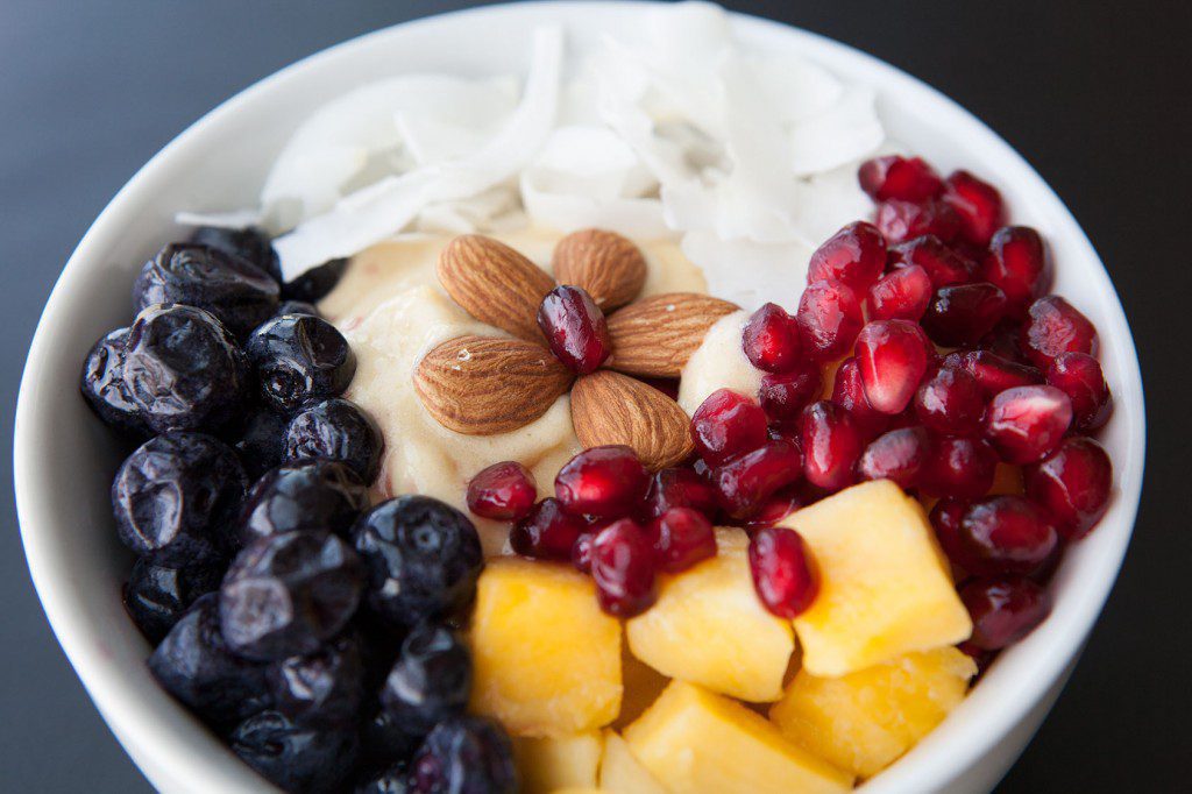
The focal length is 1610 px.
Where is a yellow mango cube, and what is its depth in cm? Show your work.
Location: (873, 707)
Opposite edges: (785, 734), (976, 674)
Size in the image = sqrt((976 - 785)**2 + (734 - 674)**2) = 200 px
Physical size ~ 2.2 cm
Distance from the camera = focal length * physical size / size in the image = 1610 * 2.2 / 200 = 17.7 cm
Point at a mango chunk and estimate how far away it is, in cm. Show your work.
Location: (875, 581)
Opposite edges: (863, 483), (885, 659)
Size in the image = sqrt((885 - 863)**2 + (659 - 483)**2) = 177 px
Physical size ~ 2.0 cm
Distance from the camera = focal length * physical size / size in the image = 1610 * 2.0 / 177 = 18.2 cm
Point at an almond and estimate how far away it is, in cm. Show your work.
Location: (489, 384)
Opposite edges: (413, 387), (569, 381)
Size in the image = sqrt((569 - 413)**2 + (387 - 381)**2) = 156 px
Physical size ~ 2.0 cm
Distance from the camera = focal length * physical size / size in the image = 1610 * 2.0 / 156 = 20.6 cm
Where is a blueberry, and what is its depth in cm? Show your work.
Location: (207, 285)
Opposite edges: (141, 268), (277, 302)
Size in the image = sqrt((277 - 141)**2 + (302 - 268)**2) = 140 px
Physical size ~ 1.9 cm
Distance from the camera = focal length * physical size / size in the image = 1610 * 1.9 / 140 = 21.9 cm
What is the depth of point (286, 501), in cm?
18.2
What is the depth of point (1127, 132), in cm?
28.8
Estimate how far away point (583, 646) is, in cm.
18.2
